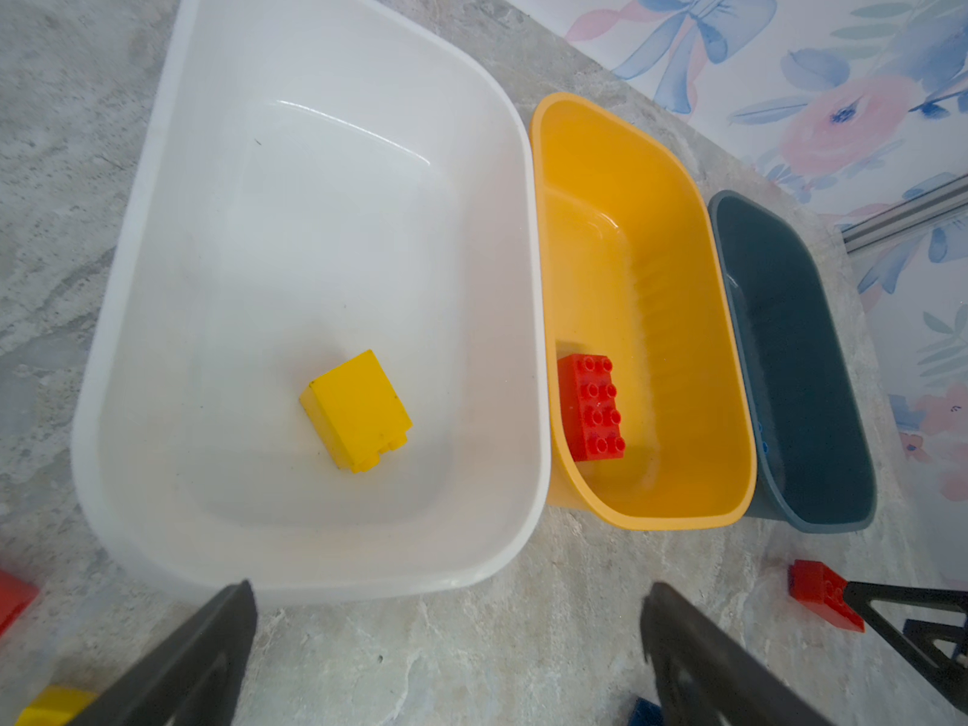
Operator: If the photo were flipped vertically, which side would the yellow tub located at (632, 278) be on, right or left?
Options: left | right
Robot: right
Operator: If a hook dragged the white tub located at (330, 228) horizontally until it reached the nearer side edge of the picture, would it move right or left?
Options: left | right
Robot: left
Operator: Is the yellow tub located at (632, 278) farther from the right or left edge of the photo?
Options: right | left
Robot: left
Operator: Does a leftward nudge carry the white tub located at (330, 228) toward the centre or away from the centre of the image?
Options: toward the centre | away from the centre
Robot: away from the centre
